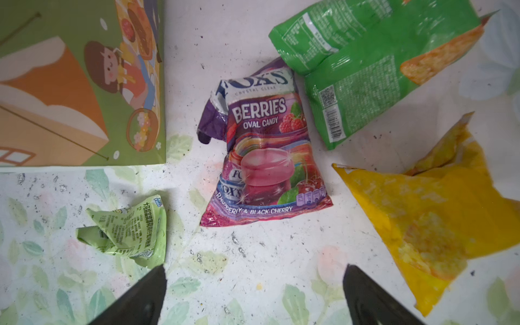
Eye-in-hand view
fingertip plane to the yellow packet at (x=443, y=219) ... 0.025 meters
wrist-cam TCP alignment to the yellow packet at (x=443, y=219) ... 0.117 meters right and 0.013 meters up
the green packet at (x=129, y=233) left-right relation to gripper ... left
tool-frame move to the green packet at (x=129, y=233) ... 0.133 meters left, 0.055 meters down and 0.087 meters forward
